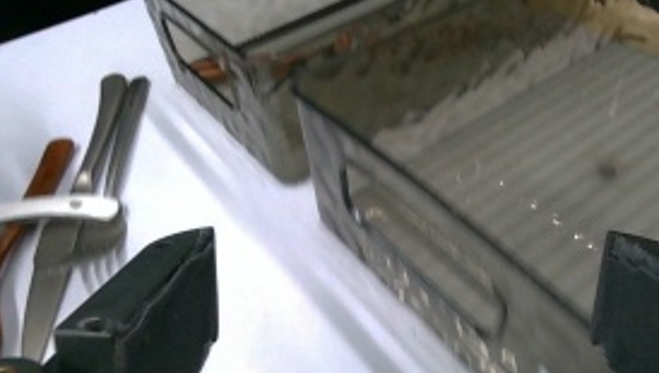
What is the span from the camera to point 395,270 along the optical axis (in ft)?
0.681

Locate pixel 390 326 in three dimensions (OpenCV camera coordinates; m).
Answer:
(0.026, 0.058, 0.212)

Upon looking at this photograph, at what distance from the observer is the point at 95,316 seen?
0.214 feet

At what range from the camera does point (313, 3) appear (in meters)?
0.411

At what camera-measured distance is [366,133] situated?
0.253 metres

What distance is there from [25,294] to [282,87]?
156 mm

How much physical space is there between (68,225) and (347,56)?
0.549 feet

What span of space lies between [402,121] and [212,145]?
0.389 feet

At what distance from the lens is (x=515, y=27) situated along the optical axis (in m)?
0.276

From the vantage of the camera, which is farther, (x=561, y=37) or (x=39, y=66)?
(x=39, y=66)

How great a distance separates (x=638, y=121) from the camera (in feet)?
0.925

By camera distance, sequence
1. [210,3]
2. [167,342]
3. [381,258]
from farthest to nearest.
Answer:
[210,3] → [381,258] → [167,342]

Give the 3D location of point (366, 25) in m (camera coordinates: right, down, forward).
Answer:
(0.018, -0.074, 0.246)

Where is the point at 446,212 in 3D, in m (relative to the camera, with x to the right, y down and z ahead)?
(0.035, 0.008, 0.152)

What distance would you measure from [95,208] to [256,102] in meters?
0.103

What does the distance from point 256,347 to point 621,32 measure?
307mm

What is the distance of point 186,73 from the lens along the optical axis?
1.095 ft

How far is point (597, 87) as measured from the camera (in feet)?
1.008

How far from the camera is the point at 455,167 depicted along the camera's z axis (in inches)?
10.82

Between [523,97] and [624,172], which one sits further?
[523,97]

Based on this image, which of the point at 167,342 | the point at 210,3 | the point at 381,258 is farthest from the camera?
the point at 210,3

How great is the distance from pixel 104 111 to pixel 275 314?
0.661 feet

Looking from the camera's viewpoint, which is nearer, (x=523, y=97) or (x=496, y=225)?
(x=496, y=225)
